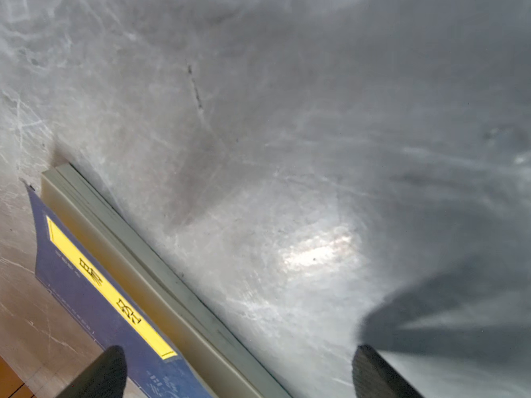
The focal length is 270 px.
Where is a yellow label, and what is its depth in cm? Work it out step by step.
Pixel: (59, 239)
Endpoints: (48, 227), (170, 357)
Size in pixels = √((170 - 48)² + (357 - 227)²) = 178 px
Physical size ≈ 9.2 cm
Depth = focal length × physical size / size in pixels = 270 × 9.2 / 178 = 14.0 cm
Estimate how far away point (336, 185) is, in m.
0.079
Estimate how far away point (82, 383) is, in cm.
7.5
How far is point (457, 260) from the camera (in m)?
0.072
